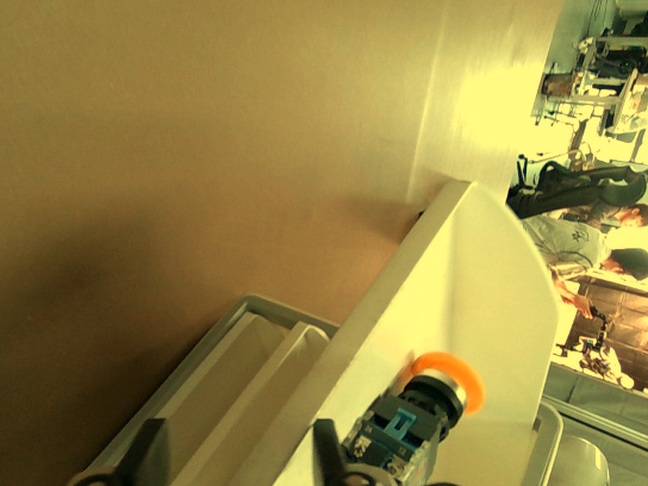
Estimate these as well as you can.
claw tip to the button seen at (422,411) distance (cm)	9.7
